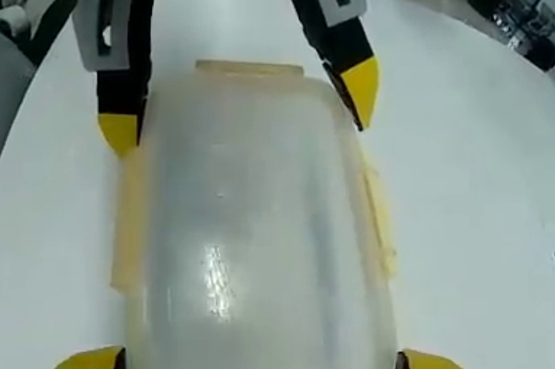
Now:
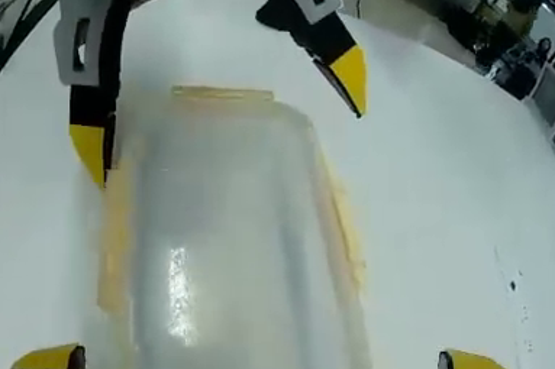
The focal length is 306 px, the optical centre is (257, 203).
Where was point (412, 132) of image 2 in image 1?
[458, 108]
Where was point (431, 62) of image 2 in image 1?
[464, 38]
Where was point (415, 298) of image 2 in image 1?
[474, 266]
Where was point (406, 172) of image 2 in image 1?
[458, 147]
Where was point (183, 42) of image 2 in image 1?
[236, 20]
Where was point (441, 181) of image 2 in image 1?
[487, 155]
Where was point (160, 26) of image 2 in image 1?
[208, 5]
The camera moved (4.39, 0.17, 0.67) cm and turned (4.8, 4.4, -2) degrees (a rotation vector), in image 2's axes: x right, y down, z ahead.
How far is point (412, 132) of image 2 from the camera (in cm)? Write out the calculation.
Match in image 1: (458, 108)
Lens distortion: too large to triangulate
Estimated depth ≈ 33.5 cm
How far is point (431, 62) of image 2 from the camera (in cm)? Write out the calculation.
Match in image 1: (464, 38)
Lens distortion: too large to triangulate
Estimated depth ≈ 48.7 cm
